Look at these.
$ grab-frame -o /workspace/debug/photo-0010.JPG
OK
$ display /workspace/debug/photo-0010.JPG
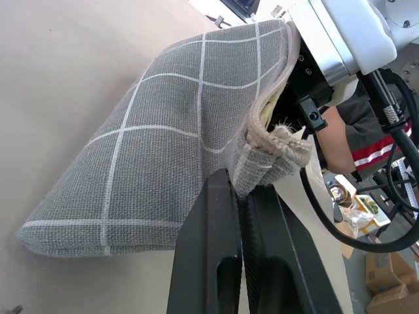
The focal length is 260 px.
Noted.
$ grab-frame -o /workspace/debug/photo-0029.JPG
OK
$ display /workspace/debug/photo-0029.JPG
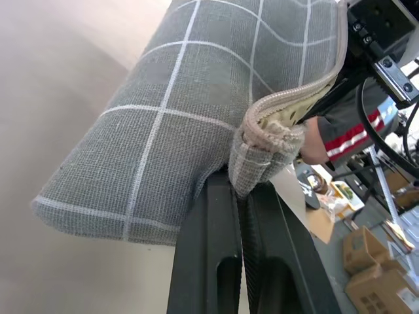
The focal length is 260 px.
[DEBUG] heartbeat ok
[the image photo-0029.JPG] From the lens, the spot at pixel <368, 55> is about 163 millimeters away.
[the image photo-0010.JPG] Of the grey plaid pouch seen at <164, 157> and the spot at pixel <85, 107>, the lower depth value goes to the grey plaid pouch seen at <164, 157>.
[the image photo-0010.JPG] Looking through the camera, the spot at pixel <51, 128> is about 133 millimeters away.
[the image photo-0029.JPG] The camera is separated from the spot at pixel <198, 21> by 136 millimeters.
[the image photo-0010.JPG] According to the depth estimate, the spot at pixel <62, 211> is 95 millimeters from the camera.
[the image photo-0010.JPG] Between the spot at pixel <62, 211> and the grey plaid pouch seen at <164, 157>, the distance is 43 millimeters.
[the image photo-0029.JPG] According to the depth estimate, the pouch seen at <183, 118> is 98 millimeters from the camera.
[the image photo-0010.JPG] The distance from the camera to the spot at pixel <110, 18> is 268 millimeters.
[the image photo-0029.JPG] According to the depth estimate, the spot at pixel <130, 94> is 107 millimeters from the camera.
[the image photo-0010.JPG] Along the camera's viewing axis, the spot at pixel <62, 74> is 168 millimeters out.
